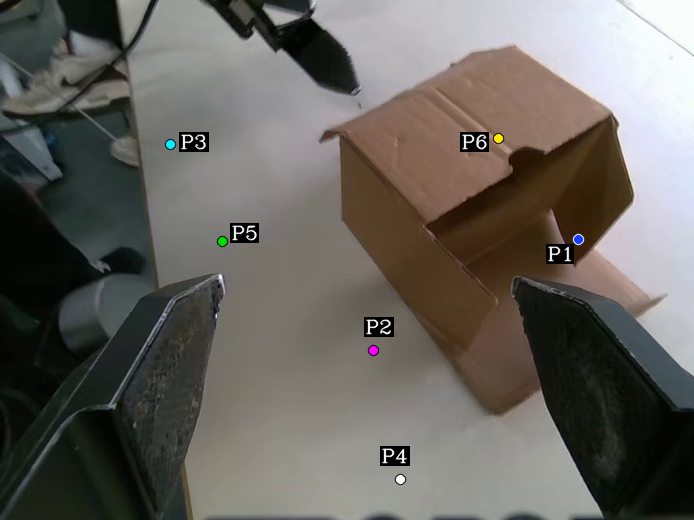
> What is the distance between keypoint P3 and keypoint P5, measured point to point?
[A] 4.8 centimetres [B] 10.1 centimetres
B
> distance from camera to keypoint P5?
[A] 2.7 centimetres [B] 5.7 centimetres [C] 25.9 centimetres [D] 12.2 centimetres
C
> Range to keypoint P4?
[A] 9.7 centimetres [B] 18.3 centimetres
B
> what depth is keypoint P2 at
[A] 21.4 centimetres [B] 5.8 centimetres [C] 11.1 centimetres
A
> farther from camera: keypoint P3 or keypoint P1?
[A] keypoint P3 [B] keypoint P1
A
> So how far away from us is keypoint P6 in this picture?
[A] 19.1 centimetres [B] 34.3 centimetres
A
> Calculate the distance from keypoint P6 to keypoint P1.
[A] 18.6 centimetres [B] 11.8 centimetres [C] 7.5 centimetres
C
